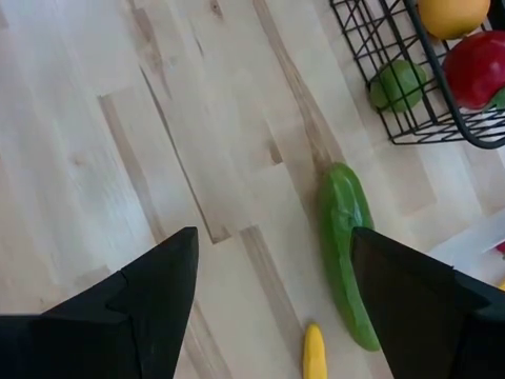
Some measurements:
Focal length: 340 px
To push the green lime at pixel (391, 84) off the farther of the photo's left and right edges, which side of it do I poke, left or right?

right

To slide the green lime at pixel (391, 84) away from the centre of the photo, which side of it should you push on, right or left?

left

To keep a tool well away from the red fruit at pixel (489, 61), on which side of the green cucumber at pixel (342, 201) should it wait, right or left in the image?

left

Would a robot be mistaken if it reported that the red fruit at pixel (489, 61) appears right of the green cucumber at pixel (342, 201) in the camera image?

no

